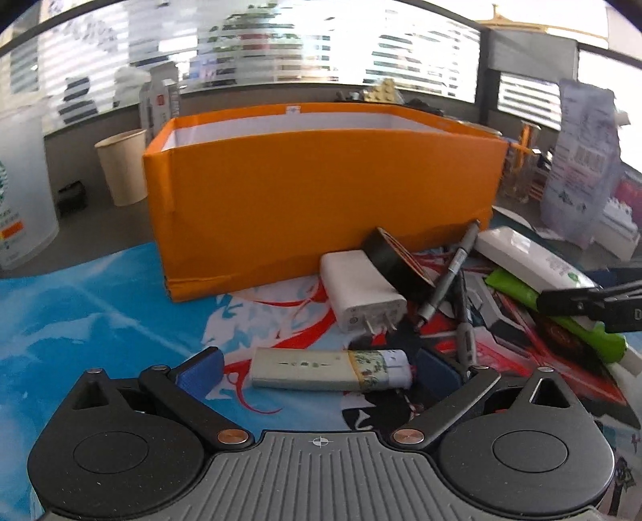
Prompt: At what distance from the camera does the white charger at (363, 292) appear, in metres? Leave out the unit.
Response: 0.173

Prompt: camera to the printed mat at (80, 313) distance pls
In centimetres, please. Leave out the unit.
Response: 17.3

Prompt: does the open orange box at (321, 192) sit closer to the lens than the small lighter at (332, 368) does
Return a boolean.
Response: false

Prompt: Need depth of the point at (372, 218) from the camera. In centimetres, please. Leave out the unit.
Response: 20.6

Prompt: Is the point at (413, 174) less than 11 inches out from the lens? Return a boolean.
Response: true

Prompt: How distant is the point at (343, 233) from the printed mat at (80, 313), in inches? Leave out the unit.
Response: 8.3

